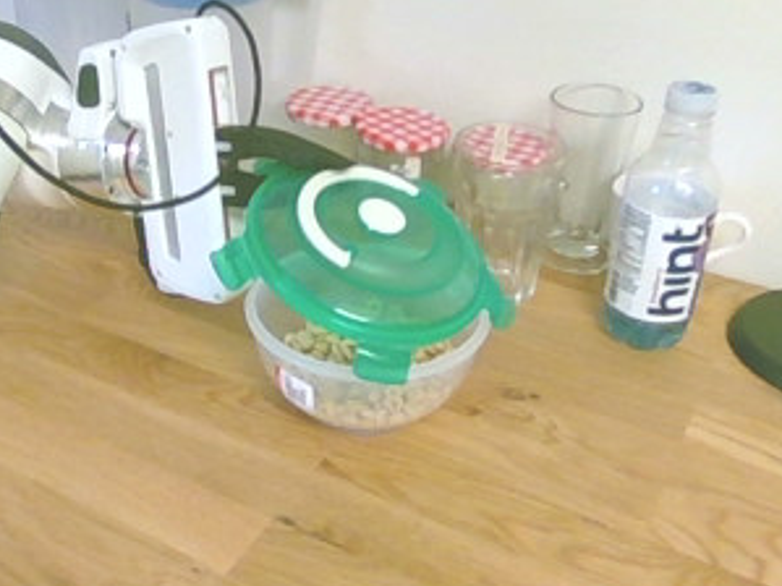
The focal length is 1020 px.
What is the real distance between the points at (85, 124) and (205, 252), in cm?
12.6
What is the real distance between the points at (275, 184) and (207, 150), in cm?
5.6
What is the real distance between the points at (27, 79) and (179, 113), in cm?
11.5
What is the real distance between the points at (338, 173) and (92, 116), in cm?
18.7
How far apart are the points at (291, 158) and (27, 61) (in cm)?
20.8
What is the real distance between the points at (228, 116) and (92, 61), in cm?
10.2
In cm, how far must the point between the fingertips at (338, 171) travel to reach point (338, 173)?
0.2
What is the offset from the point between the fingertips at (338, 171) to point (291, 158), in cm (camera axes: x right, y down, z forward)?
-3.1, -0.9, 0.5
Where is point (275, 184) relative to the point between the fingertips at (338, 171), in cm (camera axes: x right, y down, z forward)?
-4.1, 0.7, 1.9
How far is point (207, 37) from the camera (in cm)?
68.7
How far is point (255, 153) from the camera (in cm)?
68.5
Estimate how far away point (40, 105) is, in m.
0.746
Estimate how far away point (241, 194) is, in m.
0.703
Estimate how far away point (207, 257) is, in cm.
73.0
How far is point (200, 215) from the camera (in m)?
0.722
